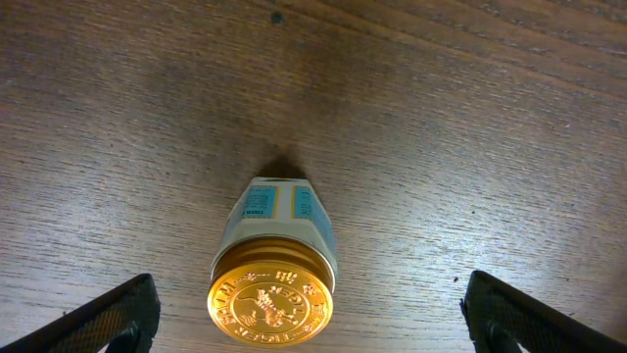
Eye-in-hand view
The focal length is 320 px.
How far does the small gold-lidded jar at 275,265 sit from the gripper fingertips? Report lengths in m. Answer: 0.016
